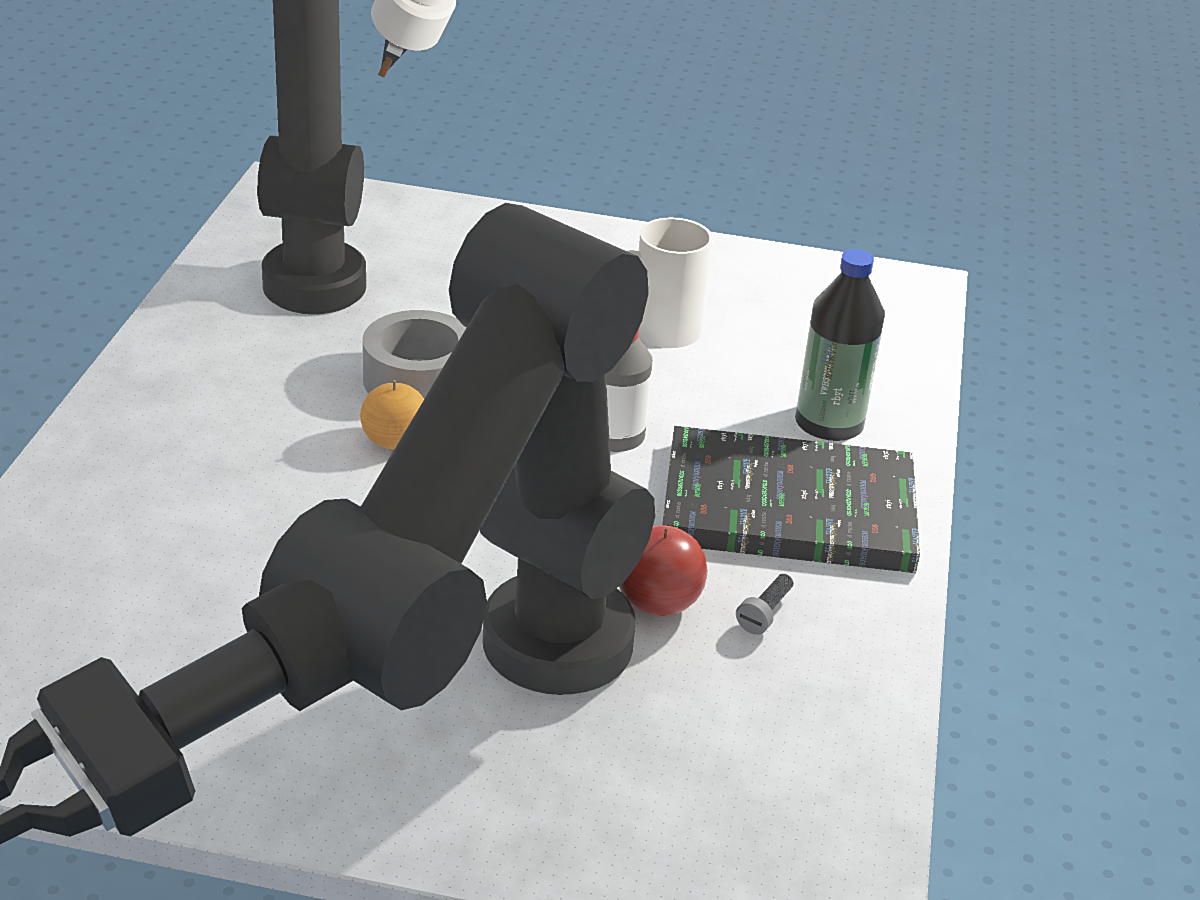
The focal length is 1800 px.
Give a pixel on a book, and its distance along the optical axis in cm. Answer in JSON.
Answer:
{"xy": [794, 498], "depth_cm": 162.4}

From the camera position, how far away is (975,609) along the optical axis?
2593mm

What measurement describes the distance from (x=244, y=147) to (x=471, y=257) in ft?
8.251

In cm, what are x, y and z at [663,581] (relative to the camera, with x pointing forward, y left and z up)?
(146.9, -5.2, -10.7)

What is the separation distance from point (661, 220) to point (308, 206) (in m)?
0.357

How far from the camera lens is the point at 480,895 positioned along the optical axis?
4.133 ft

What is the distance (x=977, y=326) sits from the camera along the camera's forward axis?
323.5 centimetres

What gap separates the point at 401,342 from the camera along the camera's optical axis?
70.40 inches

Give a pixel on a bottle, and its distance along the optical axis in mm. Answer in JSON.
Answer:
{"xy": [841, 352], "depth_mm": 1681}

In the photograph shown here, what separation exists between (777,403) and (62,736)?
0.932 metres

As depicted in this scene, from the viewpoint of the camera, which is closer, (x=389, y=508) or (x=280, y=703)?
(x=389, y=508)

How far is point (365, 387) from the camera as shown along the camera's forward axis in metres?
1.755

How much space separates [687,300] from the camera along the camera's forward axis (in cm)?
182.5

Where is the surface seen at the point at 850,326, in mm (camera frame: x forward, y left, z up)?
(1665, -231, 114)

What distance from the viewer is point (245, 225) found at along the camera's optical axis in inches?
78.85

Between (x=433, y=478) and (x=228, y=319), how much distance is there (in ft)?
2.627

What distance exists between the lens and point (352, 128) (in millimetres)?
3711

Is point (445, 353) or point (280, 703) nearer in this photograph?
point (280, 703)

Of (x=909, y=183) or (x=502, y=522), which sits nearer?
(x=502, y=522)
